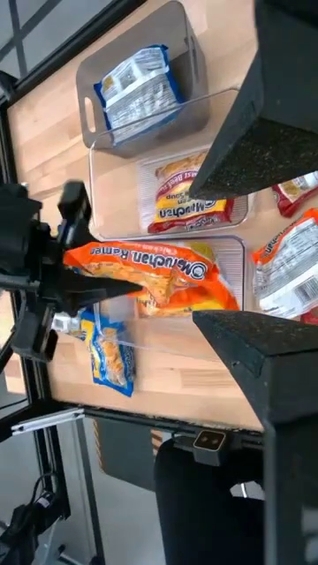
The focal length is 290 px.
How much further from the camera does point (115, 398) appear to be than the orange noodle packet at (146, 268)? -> 36.7 cm
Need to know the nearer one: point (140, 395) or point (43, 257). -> point (43, 257)
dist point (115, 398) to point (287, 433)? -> 61.6 cm
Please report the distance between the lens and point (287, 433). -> 3.6 cm
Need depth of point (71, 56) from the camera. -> 56.1 cm
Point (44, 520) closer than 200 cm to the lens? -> yep
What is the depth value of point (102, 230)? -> 56.6 cm
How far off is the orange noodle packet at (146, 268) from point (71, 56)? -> 56.7 cm
